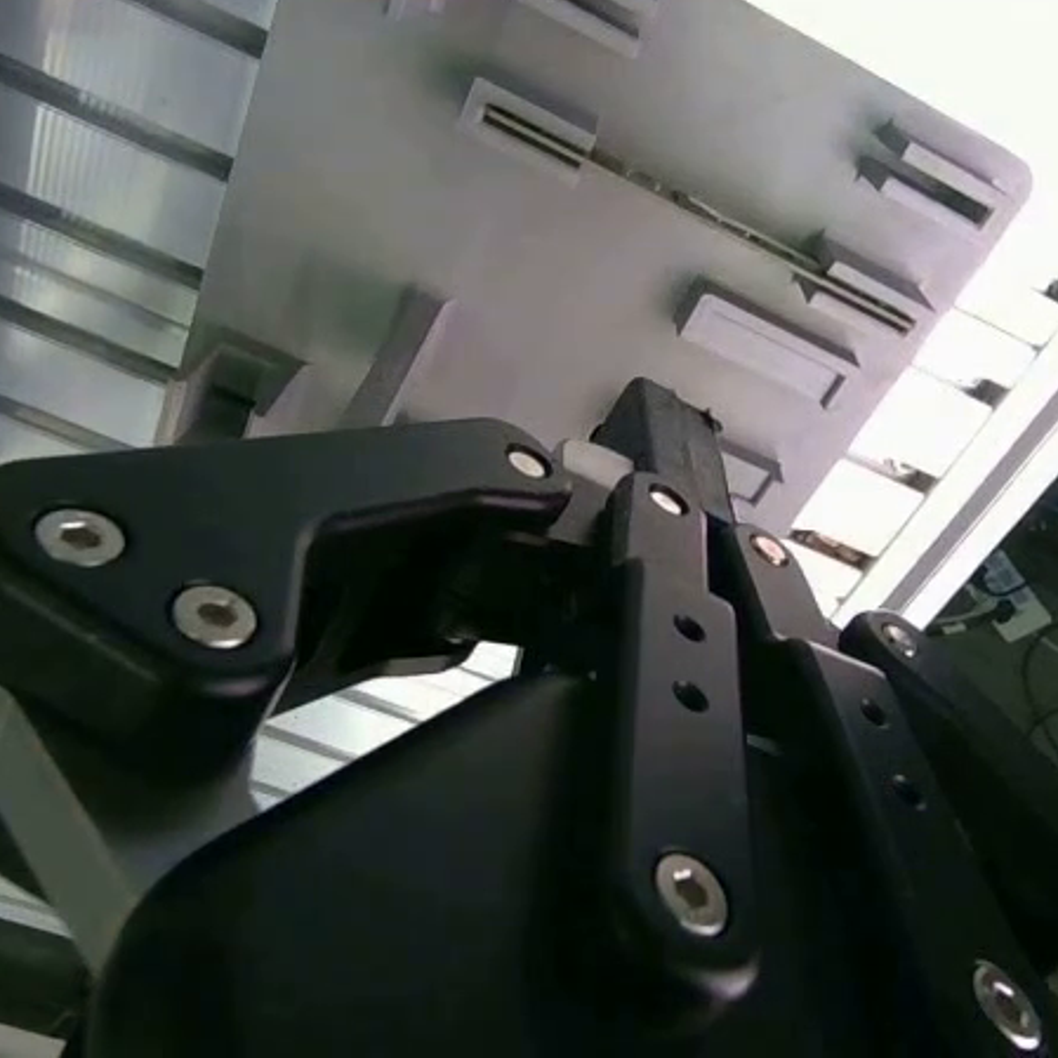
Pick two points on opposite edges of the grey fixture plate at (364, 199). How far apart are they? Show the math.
True size ~ 22.0 cm
Opposite edges: (247, 125), (947, 305)
Size in the image = sqrt((947 - 247)**2 + (305 - 125)**2) = 723 px
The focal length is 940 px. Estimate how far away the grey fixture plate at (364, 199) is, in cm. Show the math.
Depth = focal length * true size / size in the image = 940 * 22.0 / 723 = 28.6 cm
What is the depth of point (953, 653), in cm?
145.3
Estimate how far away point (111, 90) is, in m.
0.276
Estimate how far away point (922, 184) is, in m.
0.258
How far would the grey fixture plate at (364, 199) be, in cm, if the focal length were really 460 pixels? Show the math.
Depth = focal length * true size / size in the image = 460 * 22.0 / 723 = 14.0 cm
